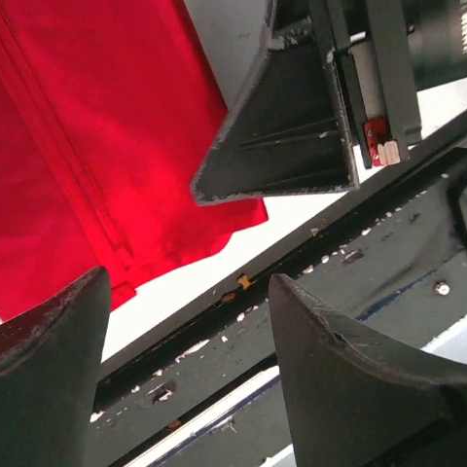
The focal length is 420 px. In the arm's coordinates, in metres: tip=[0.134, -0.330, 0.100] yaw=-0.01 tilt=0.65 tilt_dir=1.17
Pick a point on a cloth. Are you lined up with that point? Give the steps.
Cloth: pixel (35, 109)
Going straight down, the gripper lands at: (142, 223)
Gap right in the picture ≈ -0.051 m
Gap up in the picture ≈ 0.060 m
Picture right, in the arm's axes = (cos(yaw), sin(yaw)) = (cos(-0.01), sin(-0.01)) = (1.000, -0.010)
Picture up, in the arm's axes = (-sin(yaw), cos(yaw)) = (0.010, 1.000)
Move = gap right × picture right + gap up × picture up = -0.051 × (1.000, -0.010) + 0.060 × (0.010, 1.000) = (-0.050, 0.061) m
Target = tip + move = (0.134, -0.330) + (-0.050, 0.061) = (0.084, -0.269) m
Distance to move = √((-0.050)² + 0.061²) = 0.079 m
Lined up (within 0.02 m)? 0.079 ≥ 0.02, so no
